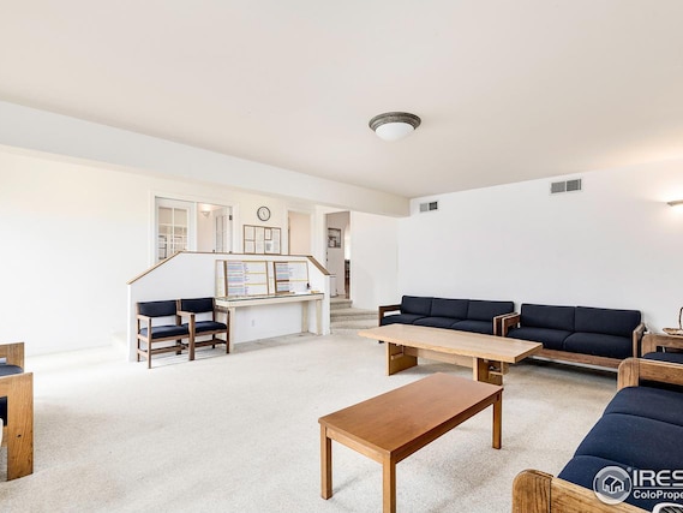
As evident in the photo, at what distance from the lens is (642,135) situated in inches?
125

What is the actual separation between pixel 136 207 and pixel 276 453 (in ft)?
16.2

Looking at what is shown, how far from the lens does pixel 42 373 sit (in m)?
4.13

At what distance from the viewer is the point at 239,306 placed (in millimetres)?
5420

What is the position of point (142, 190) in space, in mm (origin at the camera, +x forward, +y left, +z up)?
(5885, 3211, 1070)

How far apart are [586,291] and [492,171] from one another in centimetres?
196

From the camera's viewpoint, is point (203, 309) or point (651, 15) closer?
point (651, 15)

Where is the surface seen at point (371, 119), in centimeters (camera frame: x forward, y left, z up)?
(300, -26, 116)

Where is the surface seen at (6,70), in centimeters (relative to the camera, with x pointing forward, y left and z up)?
(237, 214, 119)

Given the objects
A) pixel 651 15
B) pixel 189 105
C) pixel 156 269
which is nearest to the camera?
pixel 651 15

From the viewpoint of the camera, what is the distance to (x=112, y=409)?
312 centimetres

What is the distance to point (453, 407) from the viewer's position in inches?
80.8

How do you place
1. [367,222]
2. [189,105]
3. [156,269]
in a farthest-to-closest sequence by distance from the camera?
[367,222], [156,269], [189,105]

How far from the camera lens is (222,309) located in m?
5.23

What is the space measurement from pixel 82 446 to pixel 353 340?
3.73m

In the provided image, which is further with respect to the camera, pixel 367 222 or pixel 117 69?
pixel 367 222

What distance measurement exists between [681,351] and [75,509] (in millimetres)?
4471

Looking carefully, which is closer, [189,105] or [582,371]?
[189,105]

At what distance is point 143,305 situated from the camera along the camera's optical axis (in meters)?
4.73

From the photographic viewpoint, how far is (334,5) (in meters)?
1.68

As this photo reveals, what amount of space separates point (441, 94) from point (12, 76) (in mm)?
2897

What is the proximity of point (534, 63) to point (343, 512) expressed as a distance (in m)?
2.74

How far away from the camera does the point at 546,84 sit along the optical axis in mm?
2360
